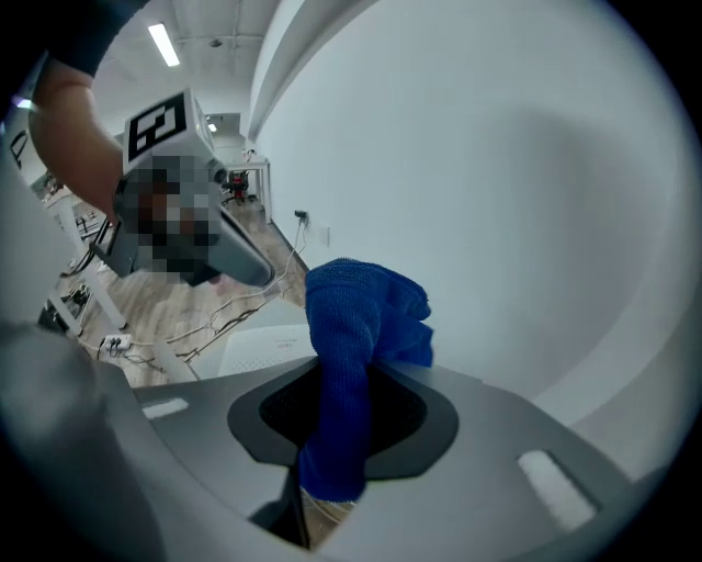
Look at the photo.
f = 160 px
Query: Quick one: the surface at (x=267, y=180) or the surface at (x=330, y=171), which is farther out from the camera?
Result: The surface at (x=267, y=180) is more distant.
Query: Could you tell me how far apart the surface at (x=267, y=180) and the surface at (x=399, y=208) really are?
Result: Roughly 190.2 centimeters.
Query: Find the distance between the surface at (x=346, y=350) and the camera.
Result: It's 8.7 centimeters away.
Query: What's the range from the camera to the surface at (x=392, y=253)?
Result: Approximately 44.5 centimeters.
Query: Where along the depth axis is the surface at (x=399, y=208), counting from the camera?
Result: Its depth is about 39.0 centimeters.
Query: Please tell me the depth of the surface at (x=490, y=379) as seen from the camera.
Result: 25.3 centimeters or so.
Query: Camera distance of the surface at (x=351, y=322)?
Result: I'd say 9.5 centimeters.
